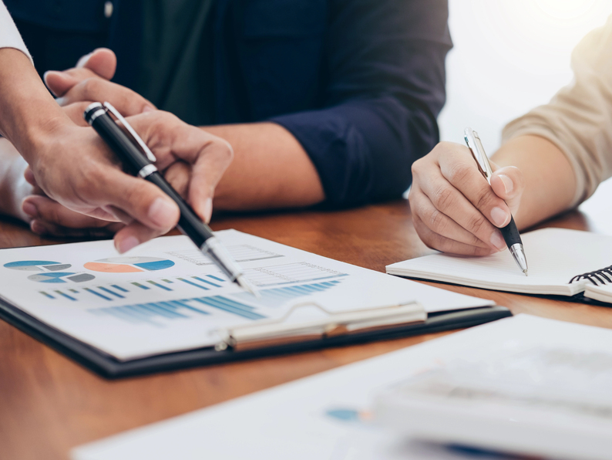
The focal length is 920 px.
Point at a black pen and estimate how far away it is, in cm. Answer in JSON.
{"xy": [149, 171], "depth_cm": 54.5}
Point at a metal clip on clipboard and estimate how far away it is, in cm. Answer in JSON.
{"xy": [318, 326], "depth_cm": 48.7}
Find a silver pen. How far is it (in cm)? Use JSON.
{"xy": [487, 174], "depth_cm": 67.0}
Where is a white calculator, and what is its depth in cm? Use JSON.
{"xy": [561, 405], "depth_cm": 37.0}
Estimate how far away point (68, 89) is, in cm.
81.4
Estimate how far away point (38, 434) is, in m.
0.402
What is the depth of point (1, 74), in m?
0.602
